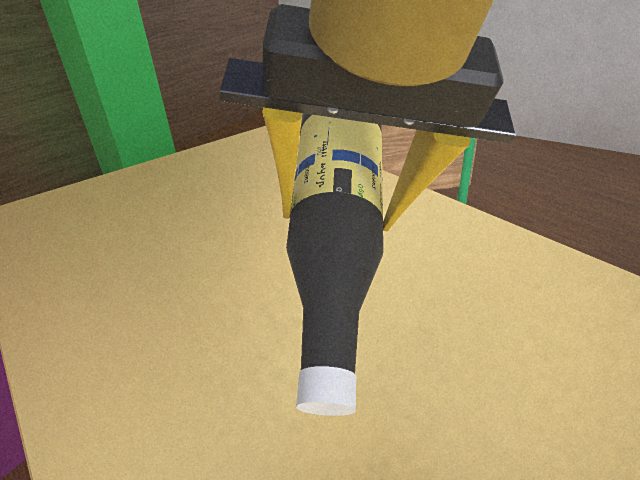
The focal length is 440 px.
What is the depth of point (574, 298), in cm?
50.1
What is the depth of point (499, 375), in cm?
41.9
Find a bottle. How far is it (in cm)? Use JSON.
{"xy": [334, 252], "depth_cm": 24.1}
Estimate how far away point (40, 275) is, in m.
0.60
